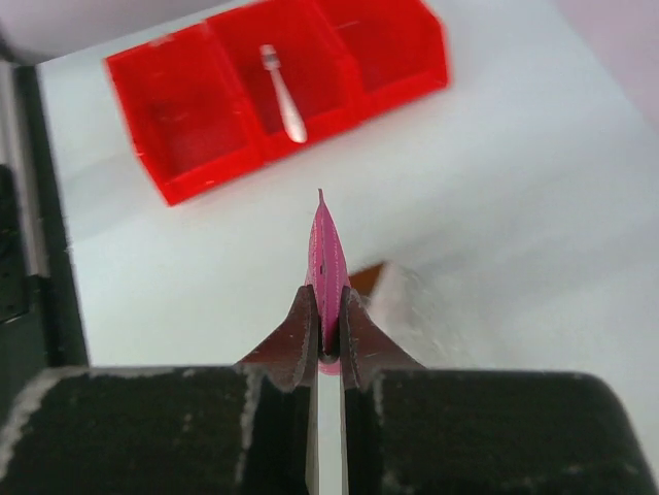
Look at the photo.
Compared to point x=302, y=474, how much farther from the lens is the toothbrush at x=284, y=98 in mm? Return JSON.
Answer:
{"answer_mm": 406}
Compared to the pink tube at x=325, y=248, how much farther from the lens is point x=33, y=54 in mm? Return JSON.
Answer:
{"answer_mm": 473}
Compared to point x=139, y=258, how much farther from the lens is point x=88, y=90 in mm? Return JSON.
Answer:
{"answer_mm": 85}
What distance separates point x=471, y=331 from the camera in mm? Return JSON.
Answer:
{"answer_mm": 413}
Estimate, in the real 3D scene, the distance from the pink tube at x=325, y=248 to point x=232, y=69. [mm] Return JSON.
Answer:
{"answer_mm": 392}
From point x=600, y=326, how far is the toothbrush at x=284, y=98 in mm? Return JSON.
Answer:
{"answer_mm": 422}
